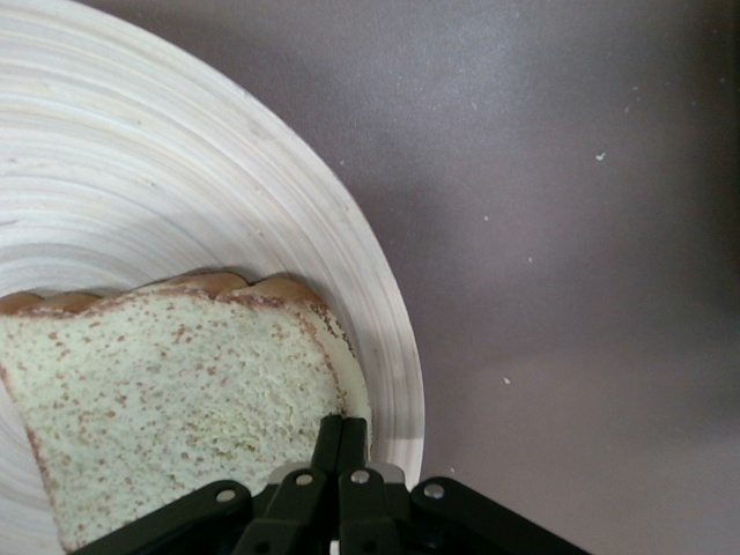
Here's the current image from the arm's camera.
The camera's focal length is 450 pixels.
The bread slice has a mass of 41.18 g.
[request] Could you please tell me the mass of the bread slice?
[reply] 41.18 g
[request] I want to know how far pixel [108, 162] is from the camera.
[reply] ~159 mm
[request] Need depth of the plate at [174, 175] from the camera.
[reply] ~159 mm
[request] Which is nearer to the camera, would you say: pixel [396, 52] or pixel [294, 319]?
[reply] Pixel [294, 319]
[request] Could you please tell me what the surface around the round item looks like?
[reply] It is a plain, greyish-brown surface with a few small white specks on it.
[request] ok so pixel [673, 303] and pixel [424, 86], which one is further away from the camera in this shot
[reply] Pixel [673, 303]
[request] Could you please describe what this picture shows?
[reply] A black gripper is positioned at the edge of what looks like a slice of bread with a brown crust, which lies on a round, pale plate with a streaked pattern.
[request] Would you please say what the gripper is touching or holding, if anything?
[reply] Its closed tips are at the edge of the bread slice, but it isn't clear whether they are gripping it.
